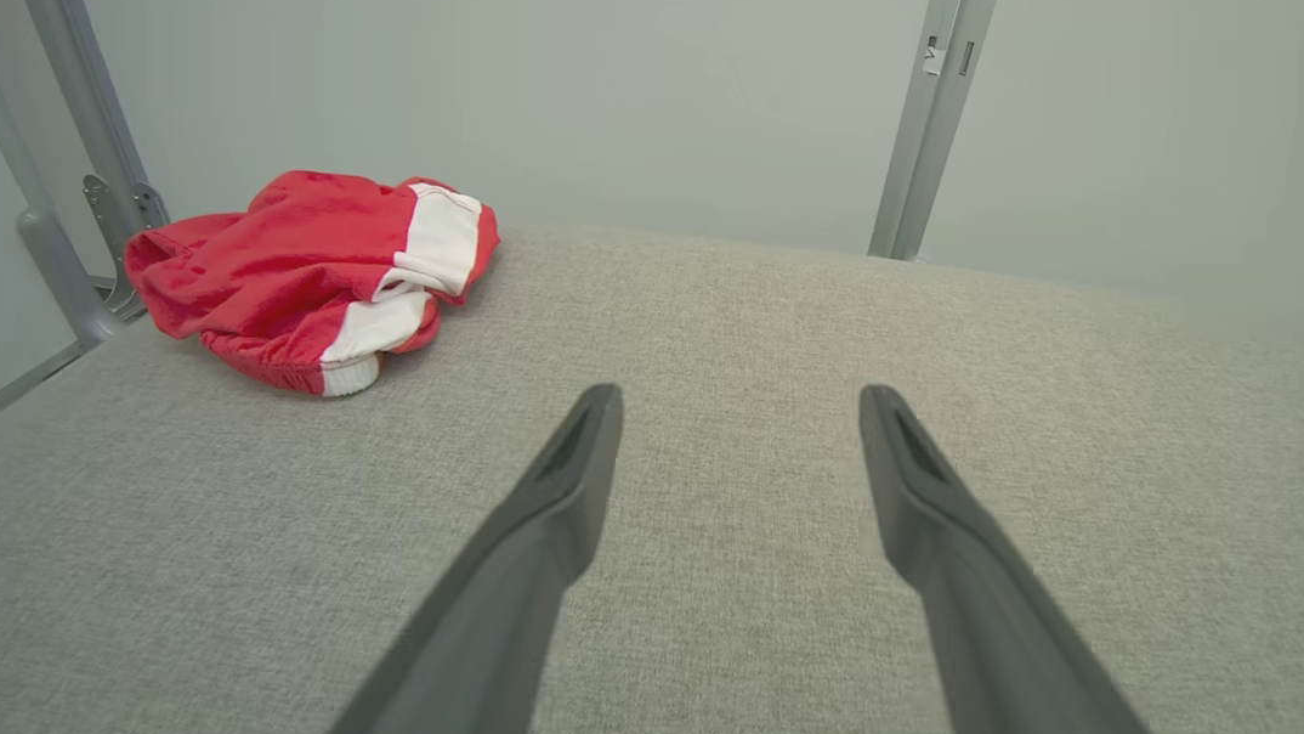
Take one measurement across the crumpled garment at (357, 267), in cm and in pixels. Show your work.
Physical size: about 18.1 cm
Edge pixels: (183, 338), (493, 213)
Size in pixels = sqrt((493 - 183)^2 + (338 - 213)^2) = 334 px
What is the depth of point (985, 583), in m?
0.068
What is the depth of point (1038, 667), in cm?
5.9
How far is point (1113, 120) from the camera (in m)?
0.686
